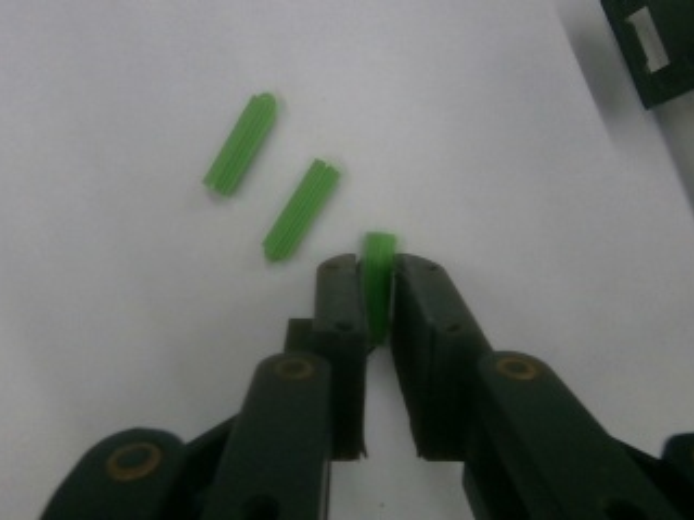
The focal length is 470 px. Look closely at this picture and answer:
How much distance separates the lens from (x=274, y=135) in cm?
11.1

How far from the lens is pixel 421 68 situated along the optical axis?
0.110m

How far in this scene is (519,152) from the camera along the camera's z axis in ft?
0.360

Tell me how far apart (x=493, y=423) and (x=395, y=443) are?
56mm

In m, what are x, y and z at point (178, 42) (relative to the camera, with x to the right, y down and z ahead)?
(-0.040, -0.052, 0.111)

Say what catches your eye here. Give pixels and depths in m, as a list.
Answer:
- green plug (378, 274): 0.096 m

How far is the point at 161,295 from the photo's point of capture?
4.41 inches

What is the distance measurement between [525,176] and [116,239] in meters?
0.098

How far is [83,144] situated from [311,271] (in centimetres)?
6.3

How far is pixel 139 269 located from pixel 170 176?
0.024 meters

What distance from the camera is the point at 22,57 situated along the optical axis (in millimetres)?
111

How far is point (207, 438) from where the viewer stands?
0.063 meters

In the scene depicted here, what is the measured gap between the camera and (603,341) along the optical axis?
11.1cm

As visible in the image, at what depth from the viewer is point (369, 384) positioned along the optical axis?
108 mm

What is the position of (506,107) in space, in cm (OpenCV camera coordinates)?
(3.7, -3.5, 11.0)
